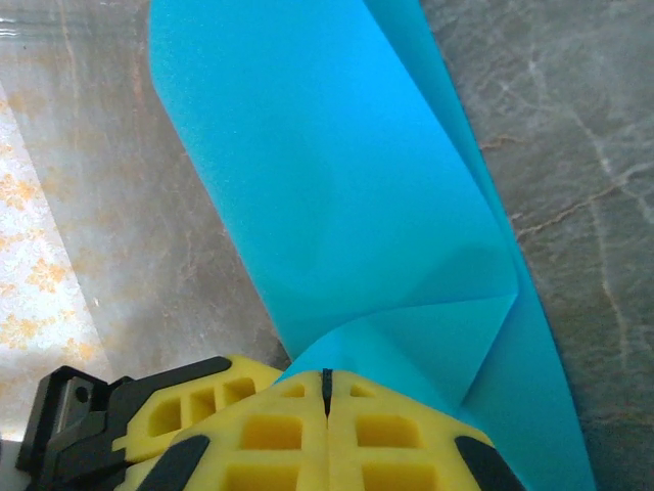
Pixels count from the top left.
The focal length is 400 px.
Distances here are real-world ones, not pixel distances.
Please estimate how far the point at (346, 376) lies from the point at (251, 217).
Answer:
Approximately 69 mm.
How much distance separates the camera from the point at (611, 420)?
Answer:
Approximately 67 mm.
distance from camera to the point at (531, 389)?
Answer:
Approximately 75 mm.
